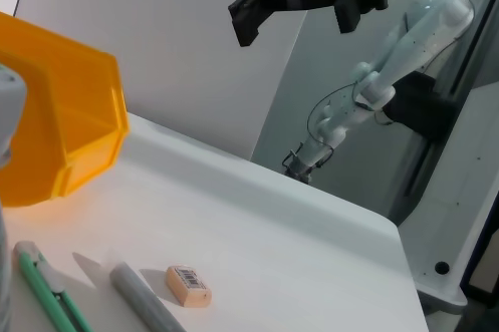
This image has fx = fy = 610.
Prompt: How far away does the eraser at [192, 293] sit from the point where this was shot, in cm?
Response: 42.3 cm

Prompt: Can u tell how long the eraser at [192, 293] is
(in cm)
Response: 3.5 cm

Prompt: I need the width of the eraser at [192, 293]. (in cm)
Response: 2.1 cm

